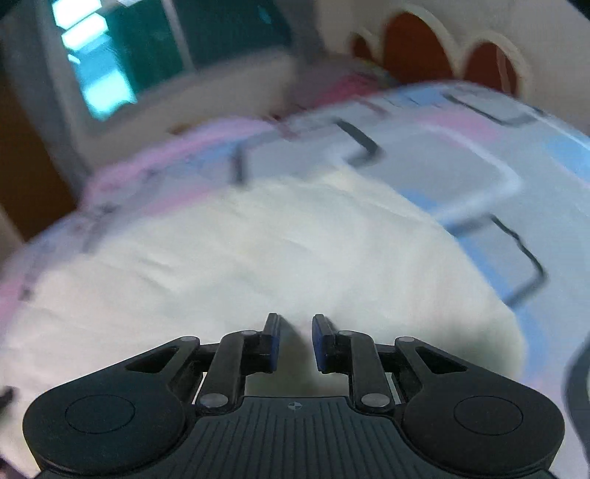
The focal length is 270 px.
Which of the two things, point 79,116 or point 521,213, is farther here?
point 79,116

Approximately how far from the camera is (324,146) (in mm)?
491

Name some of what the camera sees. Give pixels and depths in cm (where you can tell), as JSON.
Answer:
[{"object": "sheet", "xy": [461, 166], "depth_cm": 35.5}, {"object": "garment", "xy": [221, 258]}]

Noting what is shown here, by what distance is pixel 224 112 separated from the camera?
167.9 centimetres

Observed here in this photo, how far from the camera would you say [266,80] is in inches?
64.41

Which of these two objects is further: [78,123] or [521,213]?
[78,123]

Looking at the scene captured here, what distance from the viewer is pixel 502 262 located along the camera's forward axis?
224 millimetres

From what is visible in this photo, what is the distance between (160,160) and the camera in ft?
2.46

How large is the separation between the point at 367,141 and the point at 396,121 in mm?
125

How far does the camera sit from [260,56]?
1.53 meters

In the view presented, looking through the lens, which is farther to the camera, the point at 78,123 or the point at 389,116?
the point at 78,123

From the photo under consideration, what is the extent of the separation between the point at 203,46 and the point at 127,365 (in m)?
2.04

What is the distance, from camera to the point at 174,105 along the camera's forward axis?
1552 mm

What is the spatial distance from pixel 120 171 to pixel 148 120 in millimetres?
778

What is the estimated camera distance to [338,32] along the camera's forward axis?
146.9 cm

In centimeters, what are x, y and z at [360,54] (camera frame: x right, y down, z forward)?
(42.6, -136.2, 146.4)

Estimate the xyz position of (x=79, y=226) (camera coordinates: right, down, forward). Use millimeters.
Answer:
(-559, -77, 547)

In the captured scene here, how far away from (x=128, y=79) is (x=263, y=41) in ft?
3.19
